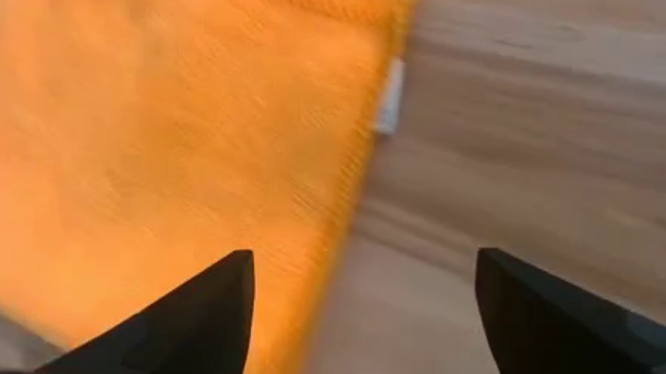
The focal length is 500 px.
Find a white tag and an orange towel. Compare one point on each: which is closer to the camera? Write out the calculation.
White tag: at (386, 117), depth ~ 14.6 cm
Orange towel: at (107, 69), depth ~ 17.4 cm
Compare the depths: 14.6 < 17.4
Answer: white tag
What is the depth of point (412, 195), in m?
0.14
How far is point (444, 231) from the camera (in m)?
0.14
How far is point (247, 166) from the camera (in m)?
0.16
